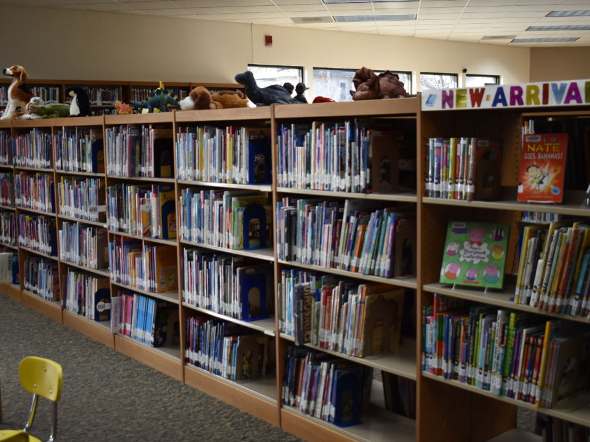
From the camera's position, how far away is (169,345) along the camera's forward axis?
4691 millimetres

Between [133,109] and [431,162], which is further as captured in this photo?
[133,109]

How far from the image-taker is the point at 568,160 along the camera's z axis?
2625mm

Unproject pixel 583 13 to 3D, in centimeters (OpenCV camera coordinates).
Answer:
(465, -335, 1084)

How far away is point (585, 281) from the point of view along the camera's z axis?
2248 mm

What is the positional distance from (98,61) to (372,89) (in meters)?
8.25

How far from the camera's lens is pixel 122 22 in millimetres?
10502

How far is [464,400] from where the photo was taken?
3.02 meters

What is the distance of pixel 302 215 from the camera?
3338mm

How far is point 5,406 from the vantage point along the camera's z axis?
4.03m

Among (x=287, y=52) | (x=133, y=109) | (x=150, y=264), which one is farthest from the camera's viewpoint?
(x=287, y=52)

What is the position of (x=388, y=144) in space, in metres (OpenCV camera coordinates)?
(0.41, -0.33, 2.96)

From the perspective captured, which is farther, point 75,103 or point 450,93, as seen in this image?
point 75,103

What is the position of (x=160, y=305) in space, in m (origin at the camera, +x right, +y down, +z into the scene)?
(-0.91, 0.57, 4.60)

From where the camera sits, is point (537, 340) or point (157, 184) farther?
point (157, 184)

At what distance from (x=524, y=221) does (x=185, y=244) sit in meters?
2.26

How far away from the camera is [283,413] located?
3555 millimetres

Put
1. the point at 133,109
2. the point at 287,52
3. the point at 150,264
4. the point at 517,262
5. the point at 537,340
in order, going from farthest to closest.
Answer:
the point at 287,52
the point at 133,109
the point at 150,264
the point at 517,262
the point at 537,340

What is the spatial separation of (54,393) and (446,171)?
5.65 feet

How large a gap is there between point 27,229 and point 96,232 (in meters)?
1.48

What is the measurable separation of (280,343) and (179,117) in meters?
1.56

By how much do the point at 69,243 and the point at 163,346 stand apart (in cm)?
162

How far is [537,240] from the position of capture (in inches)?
92.4
